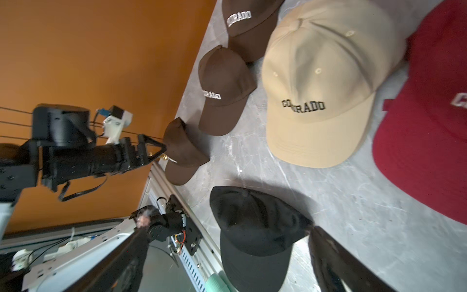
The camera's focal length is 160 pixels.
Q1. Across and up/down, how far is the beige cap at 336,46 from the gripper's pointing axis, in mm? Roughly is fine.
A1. Move the gripper 143mm right and 98mm up.

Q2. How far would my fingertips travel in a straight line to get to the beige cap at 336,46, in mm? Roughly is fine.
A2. The beige cap at 336,46 is 256mm away.

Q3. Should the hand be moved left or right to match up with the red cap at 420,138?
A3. The red cap at 420,138? right.

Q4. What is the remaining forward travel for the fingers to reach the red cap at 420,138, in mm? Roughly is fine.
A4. Still 122mm.

